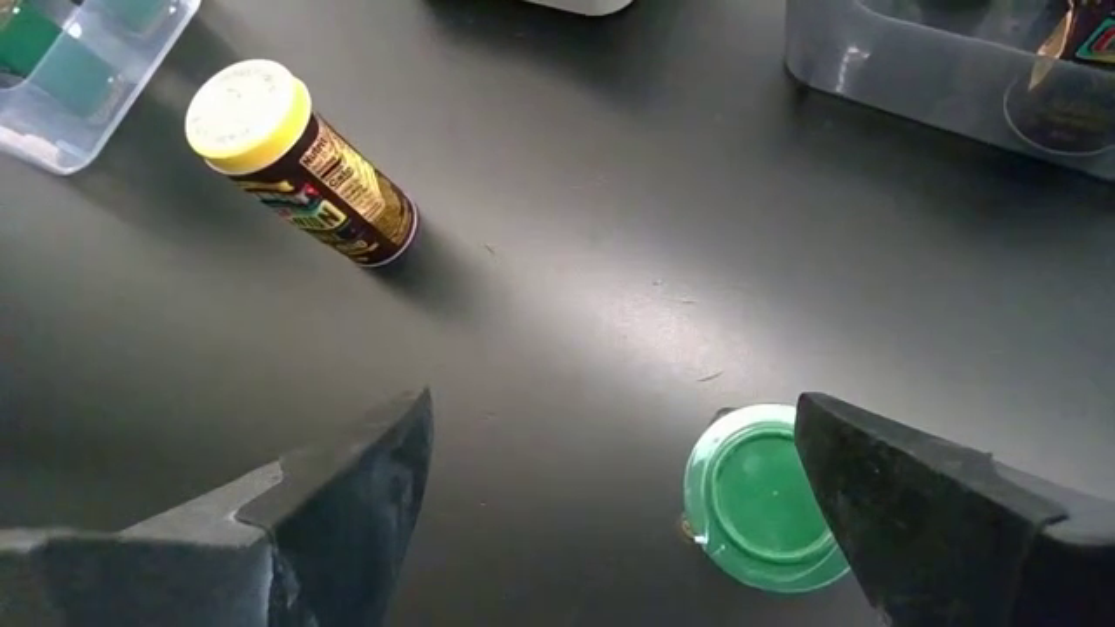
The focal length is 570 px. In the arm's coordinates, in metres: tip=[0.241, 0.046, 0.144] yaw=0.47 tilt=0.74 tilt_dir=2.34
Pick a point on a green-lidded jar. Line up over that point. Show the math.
Green-lidded jar: at (763, 505)
Where the gripper would land: (678, 470)
Offset right in the image ≈ 0.027 m
Offset up in the image ≈ -0.017 m
Image right, in the arm's axes = (cos(yaw), sin(yaw)) = (cos(0.47), sin(0.47)) = (0.892, 0.453)
Image up, in the arm's axes = (-sin(yaw), cos(yaw)) = (-0.453, 0.892)
Move = offset right * image right + offset up * image up = 0.027 * (0.892, 0.453) + (-0.017) * (-0.453, 0.892) = (0.032, -0.003) m
Goal = tip + move = (0.241, 0.046) + (0.032, -0.003) = (0.273, 0.043) m
Distance to move = sqrt(0.032^2 + (-0.003)^2) = 0.032 m
Already lined up (within 0.02 m)? 0.032 >= 0.02, so no
